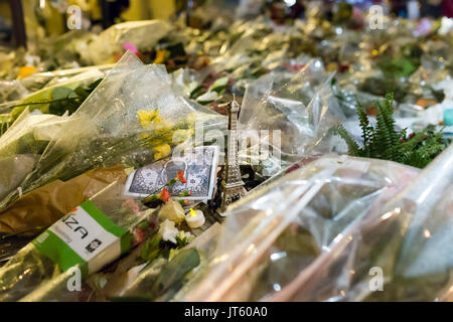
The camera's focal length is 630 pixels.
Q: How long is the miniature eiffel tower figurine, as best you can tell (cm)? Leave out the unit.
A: 17.8
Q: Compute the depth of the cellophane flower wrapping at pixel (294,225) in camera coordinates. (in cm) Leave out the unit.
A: 80.9
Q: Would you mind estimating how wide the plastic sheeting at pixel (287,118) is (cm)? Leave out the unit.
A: 19.2
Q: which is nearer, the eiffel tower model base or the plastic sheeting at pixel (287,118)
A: eiffel tower model base
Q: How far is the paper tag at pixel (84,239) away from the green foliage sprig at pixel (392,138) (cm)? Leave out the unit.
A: 50.2
